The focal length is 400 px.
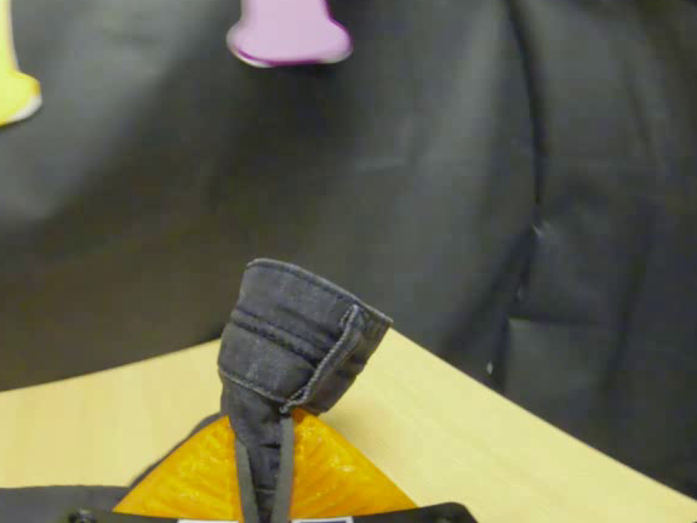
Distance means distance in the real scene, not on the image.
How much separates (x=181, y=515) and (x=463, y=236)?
0.65 meters

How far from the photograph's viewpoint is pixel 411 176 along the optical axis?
1.872ft

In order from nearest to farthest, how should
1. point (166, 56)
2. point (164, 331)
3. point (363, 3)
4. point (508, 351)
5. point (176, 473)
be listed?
point (176, 473) < point (166, 56) < point (363, 3) < point (164, 331) < point (508, 351)

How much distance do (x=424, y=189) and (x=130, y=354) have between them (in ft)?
1.71

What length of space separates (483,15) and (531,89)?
171 millimetres

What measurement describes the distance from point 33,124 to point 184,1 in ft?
0.76

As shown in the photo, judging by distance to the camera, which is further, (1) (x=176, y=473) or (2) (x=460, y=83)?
(2) (x=460, y=83)

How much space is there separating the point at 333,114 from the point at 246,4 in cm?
19.5

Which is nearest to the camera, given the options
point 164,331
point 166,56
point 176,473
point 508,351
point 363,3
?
point 176,473

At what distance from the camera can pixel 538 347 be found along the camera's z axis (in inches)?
27.63

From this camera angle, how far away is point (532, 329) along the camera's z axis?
0.70 m

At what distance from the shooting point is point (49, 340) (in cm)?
39.8

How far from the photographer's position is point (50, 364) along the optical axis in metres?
0.41

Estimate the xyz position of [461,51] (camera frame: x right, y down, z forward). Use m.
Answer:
(0.192, -0.354, 0.499)

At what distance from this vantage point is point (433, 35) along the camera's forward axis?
0.46 metres

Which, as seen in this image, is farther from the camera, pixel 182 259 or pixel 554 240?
pixel 554 240

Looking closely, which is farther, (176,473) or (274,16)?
(274,16)

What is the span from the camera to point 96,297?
0.41 m

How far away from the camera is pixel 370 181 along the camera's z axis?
0.54 m

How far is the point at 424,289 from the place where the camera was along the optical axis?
684 millimetres

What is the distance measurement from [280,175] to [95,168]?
0.23 m

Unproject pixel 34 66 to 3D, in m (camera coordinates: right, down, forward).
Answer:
(-0.318, -0.242, 0.260)

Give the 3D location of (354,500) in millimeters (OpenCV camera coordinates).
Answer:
(6, 69, 83)
